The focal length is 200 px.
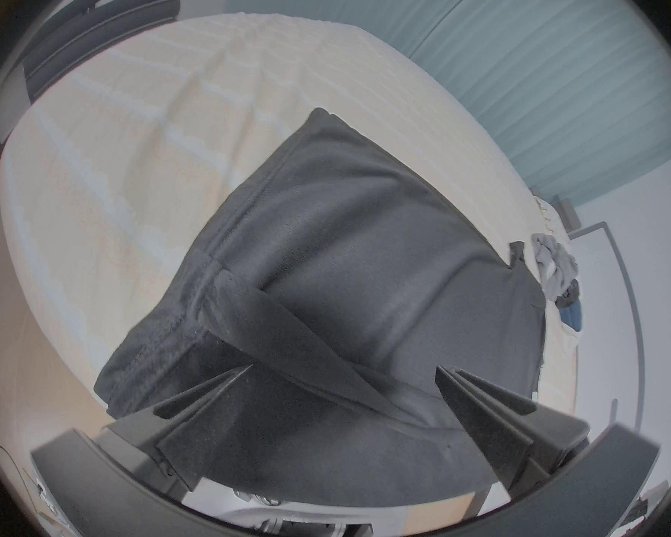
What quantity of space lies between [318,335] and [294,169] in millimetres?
125

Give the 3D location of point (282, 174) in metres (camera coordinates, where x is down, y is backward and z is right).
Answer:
(-0.072, -0.140, -0.041)

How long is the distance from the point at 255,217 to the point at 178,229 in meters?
0.05

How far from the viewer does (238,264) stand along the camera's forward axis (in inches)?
4.24

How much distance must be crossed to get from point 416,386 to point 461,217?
0.699ft

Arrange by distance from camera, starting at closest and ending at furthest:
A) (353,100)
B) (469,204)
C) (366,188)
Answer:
(366,188) → (353,100) → (469,204)

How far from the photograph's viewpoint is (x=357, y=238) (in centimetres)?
14.6

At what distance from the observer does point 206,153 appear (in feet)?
0.40

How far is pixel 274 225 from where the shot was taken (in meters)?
0.12

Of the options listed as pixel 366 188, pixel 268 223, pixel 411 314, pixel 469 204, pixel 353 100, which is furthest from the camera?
pixel 469 204

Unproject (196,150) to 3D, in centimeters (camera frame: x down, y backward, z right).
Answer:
(-9.2, -12.0, -10.8)

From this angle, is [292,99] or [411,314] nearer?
[411,314]

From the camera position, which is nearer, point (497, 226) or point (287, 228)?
point (287, 228)

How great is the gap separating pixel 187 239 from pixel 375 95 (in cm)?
35.3

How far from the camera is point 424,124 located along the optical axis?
1.006 ft

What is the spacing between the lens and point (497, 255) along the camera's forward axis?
253 mm

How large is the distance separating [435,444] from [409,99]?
1.863ft

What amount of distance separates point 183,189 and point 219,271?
0.226 ft

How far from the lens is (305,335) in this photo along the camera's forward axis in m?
0.11

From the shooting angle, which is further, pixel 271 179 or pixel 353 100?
pixel 353 100

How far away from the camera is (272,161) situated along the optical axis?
0.459ft

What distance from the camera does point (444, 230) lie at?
19.2 centimetres

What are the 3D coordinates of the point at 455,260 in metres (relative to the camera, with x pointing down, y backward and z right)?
(-0.010, -0.185, 0.126)
